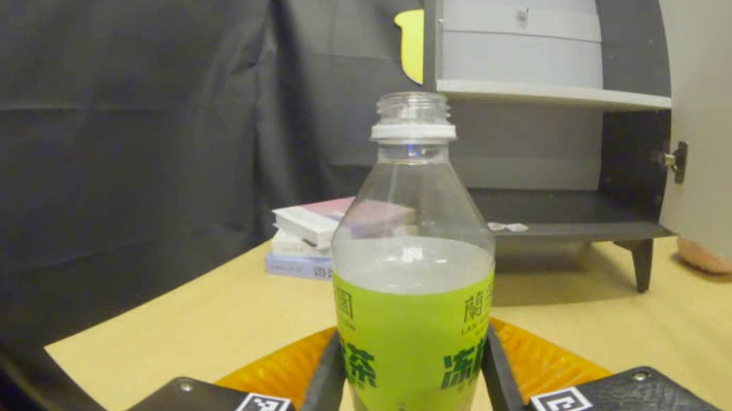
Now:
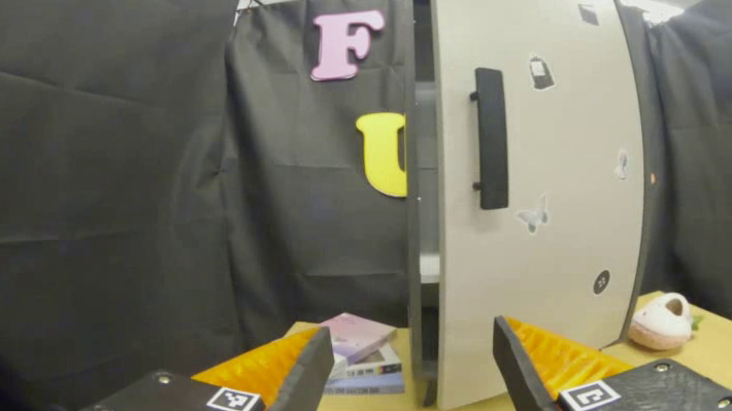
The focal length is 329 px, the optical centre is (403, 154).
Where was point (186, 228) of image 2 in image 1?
[216, 110]
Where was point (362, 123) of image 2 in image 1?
[400, 18]
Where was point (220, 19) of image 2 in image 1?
out of view
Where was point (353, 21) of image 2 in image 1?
out of view
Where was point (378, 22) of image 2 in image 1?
out of view
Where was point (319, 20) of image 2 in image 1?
out of view
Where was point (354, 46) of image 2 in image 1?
out of view
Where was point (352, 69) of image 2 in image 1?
out of view
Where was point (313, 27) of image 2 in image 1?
out of view
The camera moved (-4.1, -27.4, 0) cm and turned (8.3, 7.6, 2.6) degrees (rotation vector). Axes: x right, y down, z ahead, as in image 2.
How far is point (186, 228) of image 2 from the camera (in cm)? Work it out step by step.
Same point in image 1: (216, 110)
Lens distortion: too large to triangulate
Estimated depth ≈ 88.1 cm
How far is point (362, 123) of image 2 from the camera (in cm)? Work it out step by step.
Same point in image 1: (400, 18)
Lens distortion: too large to triangulate
Estimated depth ≈ 123.0 cm
